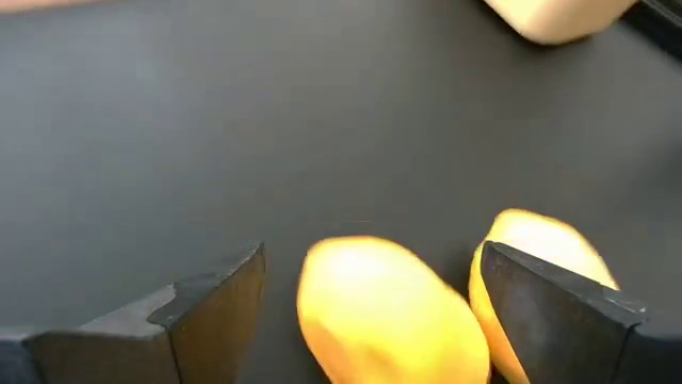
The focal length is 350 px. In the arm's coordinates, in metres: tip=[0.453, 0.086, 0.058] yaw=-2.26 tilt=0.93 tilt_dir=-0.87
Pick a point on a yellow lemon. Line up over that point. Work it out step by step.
Yellow lemon: at (387, 284)
Spot straight below the gripper: (361, 274)
Gap right in the picture ≈ 0.009 m
Gap up in the picture ≈ -0.003 m
Picture right, in the arm's axes = (cos(yaw), sin(yaw)) = (cos(-2.26), sin(-2.26)) = (-0.636, -0.772)
Picture up, in the arm's axes = (-sin(yaw), cos(yaw)) = (0.772, -0.636)
Move = gap right · picture right + gap up · picture up = 0.009 · (-0.636, -0.772) + (-0.003) · (0.772, -0.636) = (-0.008, -0.005) m
New position = tip + move = (0.453, 0.086) + (-0.008, -0.005) = (0.445, 0.081) m
Length of the move = √((-0.008)² + (-0.005)²) = 0.009 m
Lined up already (within 0.02 m)? 0.009 < 0.02, so yes
